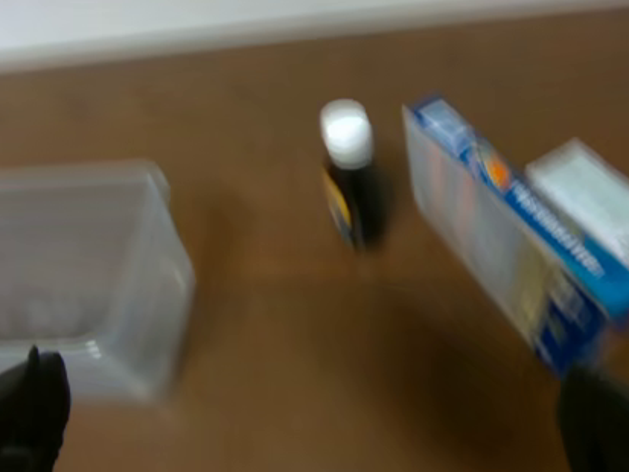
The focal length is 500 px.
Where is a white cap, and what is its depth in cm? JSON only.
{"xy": [344, 125], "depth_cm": 30.4}
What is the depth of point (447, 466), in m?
0.28
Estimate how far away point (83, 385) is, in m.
0.31
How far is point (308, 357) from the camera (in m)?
0.33
